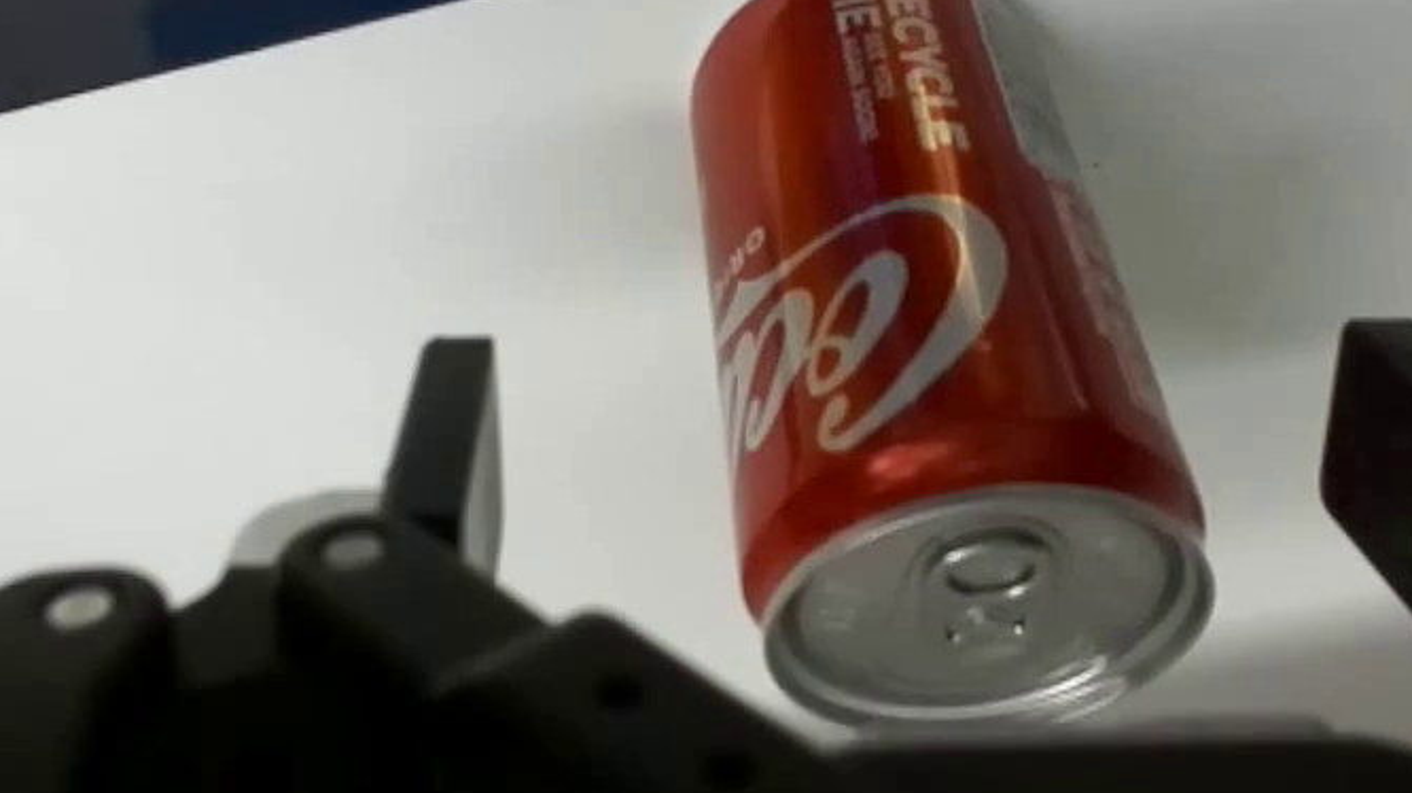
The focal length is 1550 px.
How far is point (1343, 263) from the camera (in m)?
0.290
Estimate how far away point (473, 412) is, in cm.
14.0
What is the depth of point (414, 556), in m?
0.116
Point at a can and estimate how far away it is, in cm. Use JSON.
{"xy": [961, 482], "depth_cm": 17.6}
